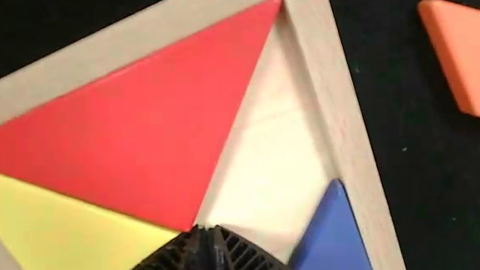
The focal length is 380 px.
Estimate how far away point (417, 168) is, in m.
0.13
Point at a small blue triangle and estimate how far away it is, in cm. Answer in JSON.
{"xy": [340, 252], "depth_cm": 13.0}
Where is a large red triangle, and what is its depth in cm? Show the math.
Position in the image: (135, 133)
Endpoints: (122, 69), (193, 219)
Apparent size = sqrt((193 - 122)^2 + (219 - 69)^2) = 166 px
Physical size ≈ 4.9 cm
Distance from the camera = focal length * physical size / apparent size = 380 * 4.9 / 166 = 11.2 cm
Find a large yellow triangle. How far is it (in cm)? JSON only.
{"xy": [64, 242], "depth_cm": 12.0}
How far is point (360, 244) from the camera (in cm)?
13.0
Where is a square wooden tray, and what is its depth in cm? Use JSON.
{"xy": [342, 133], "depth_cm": 11.6}
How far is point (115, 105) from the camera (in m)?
0.11
